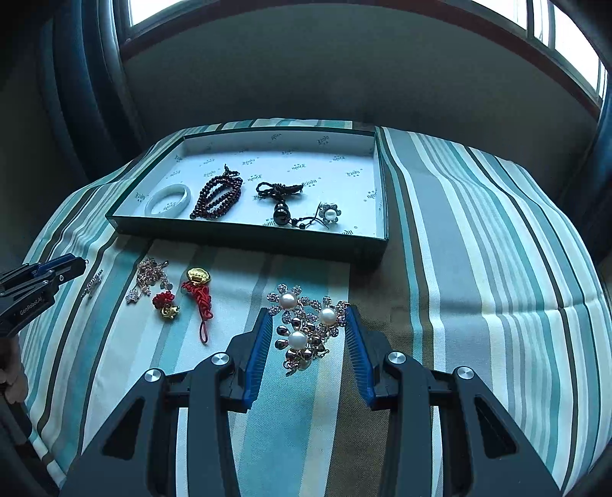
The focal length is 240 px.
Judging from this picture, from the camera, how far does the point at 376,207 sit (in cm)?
24.0

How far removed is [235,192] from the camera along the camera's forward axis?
0.825ft

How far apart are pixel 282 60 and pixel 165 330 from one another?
2.392 ft

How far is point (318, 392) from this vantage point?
13.7 centimetres

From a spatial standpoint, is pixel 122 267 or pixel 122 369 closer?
pixel 122 369

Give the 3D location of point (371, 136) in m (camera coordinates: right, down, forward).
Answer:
(0.088, -0.172, 0.298)

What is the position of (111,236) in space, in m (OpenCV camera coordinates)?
(-0.276, -0.027, 0.239)

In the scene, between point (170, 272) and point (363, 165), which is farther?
point (363, 165)

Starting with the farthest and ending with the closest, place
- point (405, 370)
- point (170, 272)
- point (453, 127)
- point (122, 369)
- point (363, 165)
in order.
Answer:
point (453, 127), point (363, 165), point (170, 272), point (122, 369), point (405, 370)

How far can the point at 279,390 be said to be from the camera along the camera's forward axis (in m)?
0.139

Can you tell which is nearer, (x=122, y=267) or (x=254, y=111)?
(x=122, y=267)

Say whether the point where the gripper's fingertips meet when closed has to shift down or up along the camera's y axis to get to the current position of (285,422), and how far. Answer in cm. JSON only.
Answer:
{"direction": "down", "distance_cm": 7.2}

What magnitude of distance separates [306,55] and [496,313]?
2.412 feet

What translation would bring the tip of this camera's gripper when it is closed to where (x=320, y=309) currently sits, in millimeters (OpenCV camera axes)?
(4, -9, -10)

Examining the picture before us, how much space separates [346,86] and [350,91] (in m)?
0.022

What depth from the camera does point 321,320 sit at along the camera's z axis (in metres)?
0.115

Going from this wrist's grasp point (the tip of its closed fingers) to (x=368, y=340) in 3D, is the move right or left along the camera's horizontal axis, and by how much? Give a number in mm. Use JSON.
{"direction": "right", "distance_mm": 22}

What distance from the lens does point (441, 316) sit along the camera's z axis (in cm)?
16.4

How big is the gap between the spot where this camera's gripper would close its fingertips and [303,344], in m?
0.023

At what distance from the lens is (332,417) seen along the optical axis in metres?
0.126

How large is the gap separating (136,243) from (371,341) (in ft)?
0.911

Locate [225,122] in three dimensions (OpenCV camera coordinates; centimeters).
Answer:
(-29.6, -47.4, 69.2)

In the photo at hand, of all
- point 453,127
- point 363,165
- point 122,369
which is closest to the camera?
point 122,369

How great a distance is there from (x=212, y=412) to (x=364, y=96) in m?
0.768

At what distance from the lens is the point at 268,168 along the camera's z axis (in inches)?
11.81

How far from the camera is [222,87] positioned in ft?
1.918

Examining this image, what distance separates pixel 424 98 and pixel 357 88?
8.30 inches
